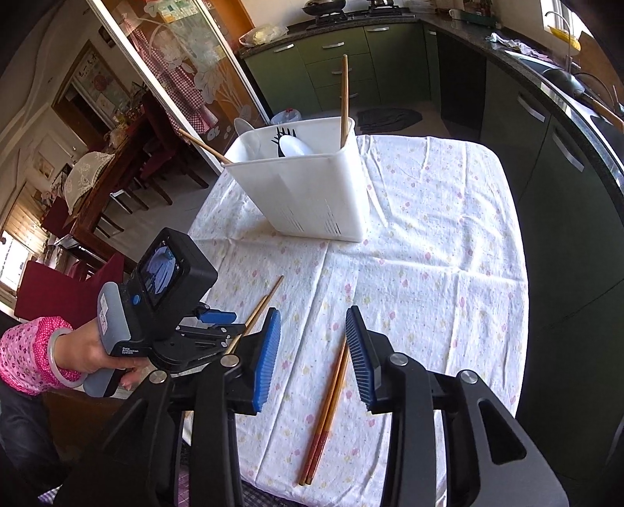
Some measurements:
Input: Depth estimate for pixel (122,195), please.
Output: 227.7 centimetres
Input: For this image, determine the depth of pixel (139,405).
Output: 5.2 centimetres
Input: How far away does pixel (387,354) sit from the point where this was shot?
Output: 8.6 centimetres
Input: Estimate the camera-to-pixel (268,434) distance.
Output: 23.5 centimetres
